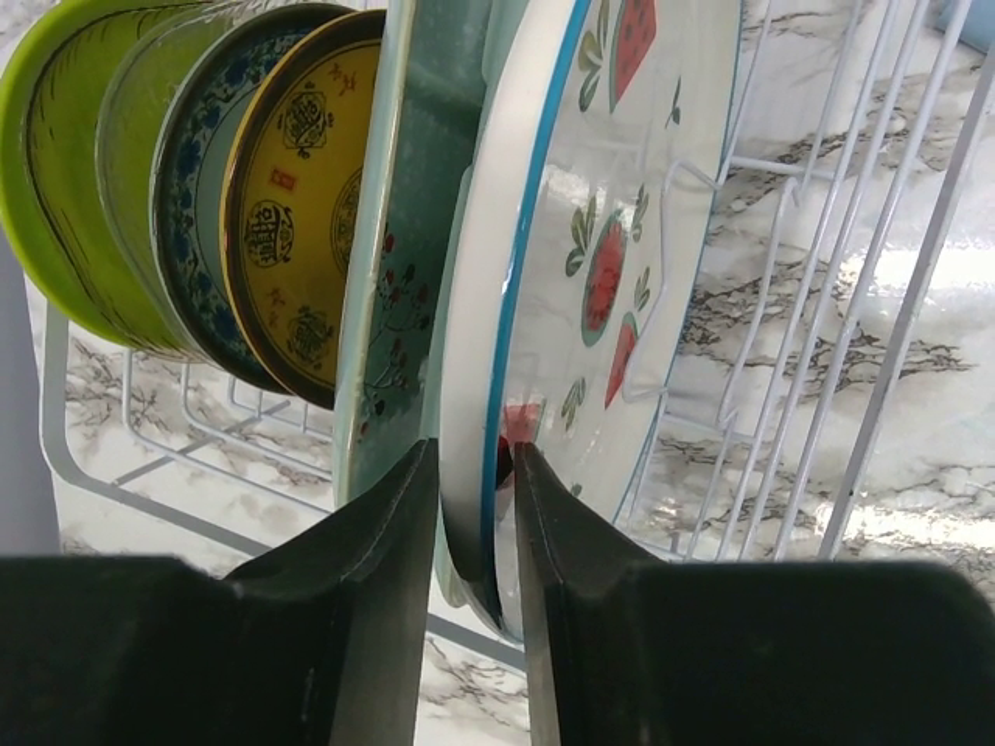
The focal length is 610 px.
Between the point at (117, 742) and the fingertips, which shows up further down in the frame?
the point at (117, 742)
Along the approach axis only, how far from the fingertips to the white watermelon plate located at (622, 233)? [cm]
6.1 cm
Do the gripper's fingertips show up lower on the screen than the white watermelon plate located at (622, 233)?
yes
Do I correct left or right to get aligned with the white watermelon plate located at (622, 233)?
right
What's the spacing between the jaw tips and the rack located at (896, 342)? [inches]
8.1 in
